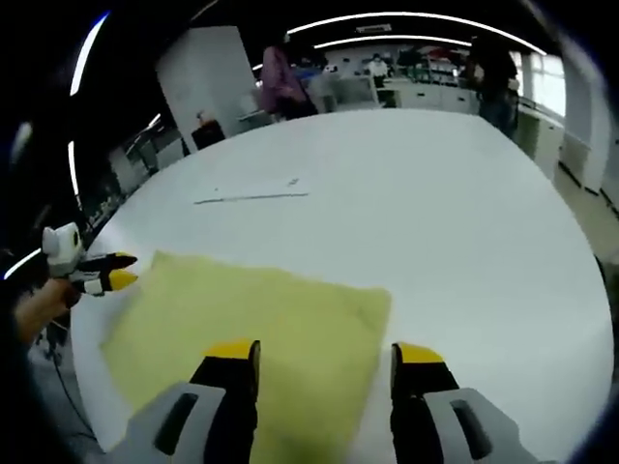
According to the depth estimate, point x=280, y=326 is 0.150 metres from the camera.
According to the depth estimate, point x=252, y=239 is 0.240 metres from the camera.
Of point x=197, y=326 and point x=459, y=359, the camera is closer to point x=459, y=359.
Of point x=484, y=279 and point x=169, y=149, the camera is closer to point x=484, y=279.
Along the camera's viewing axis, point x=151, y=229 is 0.384 metres out.
